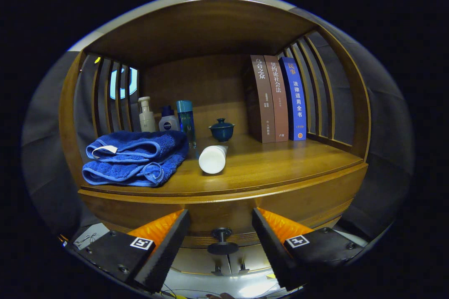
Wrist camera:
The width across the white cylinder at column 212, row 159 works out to 0.036 meters.
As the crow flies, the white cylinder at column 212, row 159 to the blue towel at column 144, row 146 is 0.107 meters.
